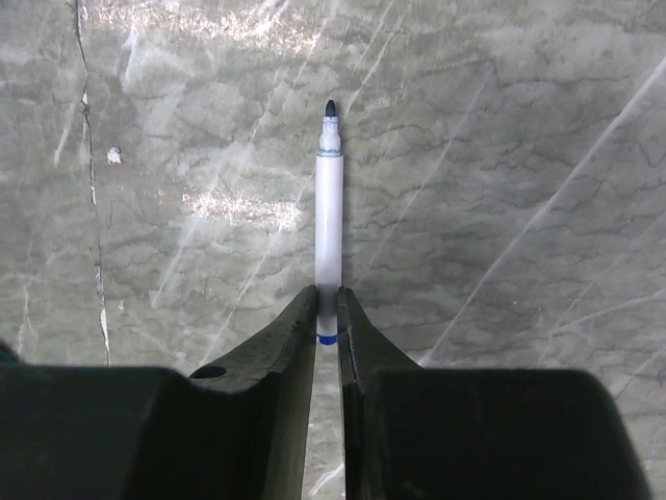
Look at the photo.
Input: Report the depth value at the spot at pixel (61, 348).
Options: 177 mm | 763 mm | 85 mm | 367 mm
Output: 177 mm
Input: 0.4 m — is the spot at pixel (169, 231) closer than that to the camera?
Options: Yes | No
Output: Yes
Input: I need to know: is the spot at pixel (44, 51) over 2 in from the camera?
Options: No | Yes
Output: Yes
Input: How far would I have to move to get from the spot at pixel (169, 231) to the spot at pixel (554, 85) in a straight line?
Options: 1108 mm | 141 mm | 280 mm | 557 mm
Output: 141 mm
